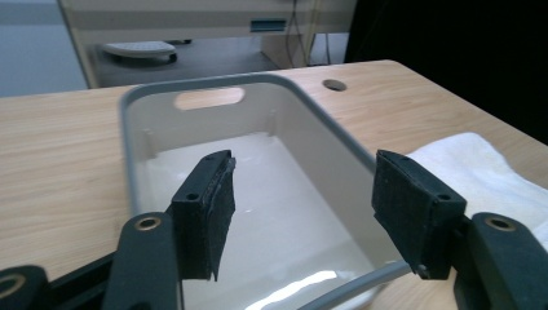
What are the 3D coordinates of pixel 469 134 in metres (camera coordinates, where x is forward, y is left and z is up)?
(0.364, -0.255, 0.027)

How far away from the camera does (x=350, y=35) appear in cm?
148.6

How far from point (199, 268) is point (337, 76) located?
0.57 m

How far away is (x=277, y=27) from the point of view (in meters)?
1.56

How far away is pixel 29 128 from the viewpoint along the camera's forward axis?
354 millimetres

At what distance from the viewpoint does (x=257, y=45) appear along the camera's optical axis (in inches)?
87.12

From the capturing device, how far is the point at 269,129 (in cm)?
38.7

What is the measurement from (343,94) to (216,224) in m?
0.49

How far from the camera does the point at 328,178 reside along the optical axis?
0.30 metres

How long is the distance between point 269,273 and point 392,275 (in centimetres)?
10.9

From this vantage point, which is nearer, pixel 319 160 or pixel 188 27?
pixel 319 160

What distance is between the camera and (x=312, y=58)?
181.7 centimetres

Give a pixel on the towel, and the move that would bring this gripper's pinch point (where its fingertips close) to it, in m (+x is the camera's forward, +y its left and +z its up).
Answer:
(480, 160), offset (0.226, -0.241, 0.001)

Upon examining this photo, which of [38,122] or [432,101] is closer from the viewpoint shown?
[38,122]

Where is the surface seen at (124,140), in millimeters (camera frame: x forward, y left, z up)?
(231, 124, 12)

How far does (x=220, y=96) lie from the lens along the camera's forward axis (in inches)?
17.46

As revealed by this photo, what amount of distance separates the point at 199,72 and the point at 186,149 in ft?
5.01
